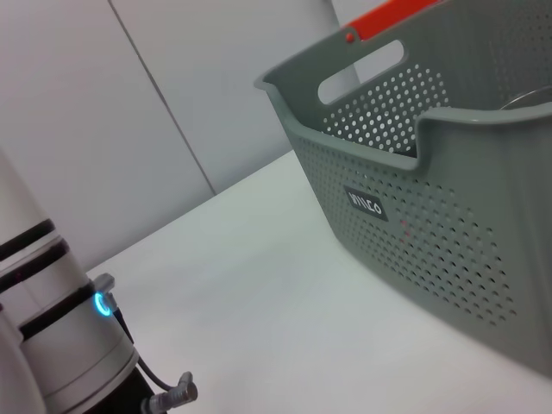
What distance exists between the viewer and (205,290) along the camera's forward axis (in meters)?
0.60

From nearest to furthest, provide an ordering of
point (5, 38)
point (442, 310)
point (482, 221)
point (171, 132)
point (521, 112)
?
1. point (521, 112)
2. point (482, 221)
3. point (442, 310)
4. point (5, 38)
5. point (171, 132)

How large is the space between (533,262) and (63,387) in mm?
264

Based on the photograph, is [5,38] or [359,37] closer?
[359,37]

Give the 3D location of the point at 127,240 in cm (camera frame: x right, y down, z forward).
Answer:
(-24.6, 5.0, 83.7)

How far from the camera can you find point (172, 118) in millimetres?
811

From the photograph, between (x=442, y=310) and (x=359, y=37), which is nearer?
(x=442, y=310)

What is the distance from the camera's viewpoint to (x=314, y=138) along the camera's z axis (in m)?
0.41

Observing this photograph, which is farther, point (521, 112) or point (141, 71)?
point (141, 71)

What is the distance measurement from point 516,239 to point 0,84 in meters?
0.68

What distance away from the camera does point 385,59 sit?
2.617 feet

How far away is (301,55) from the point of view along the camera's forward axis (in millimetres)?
534

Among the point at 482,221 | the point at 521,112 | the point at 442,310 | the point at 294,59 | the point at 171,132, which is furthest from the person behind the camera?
the point at 171,132

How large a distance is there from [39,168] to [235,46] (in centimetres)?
34.2

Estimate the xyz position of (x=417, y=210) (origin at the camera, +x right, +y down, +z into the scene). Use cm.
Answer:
(8.9, 0.1, 34.0)

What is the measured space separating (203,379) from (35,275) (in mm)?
227

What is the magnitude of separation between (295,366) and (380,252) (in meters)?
0.12

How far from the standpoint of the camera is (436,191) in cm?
30.9

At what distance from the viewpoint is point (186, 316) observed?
572 millimetres

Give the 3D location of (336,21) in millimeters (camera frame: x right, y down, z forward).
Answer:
(91, -308, 867)

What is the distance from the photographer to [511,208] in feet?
0.87

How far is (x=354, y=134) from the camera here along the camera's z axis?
1.901 feet

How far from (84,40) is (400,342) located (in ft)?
1.93
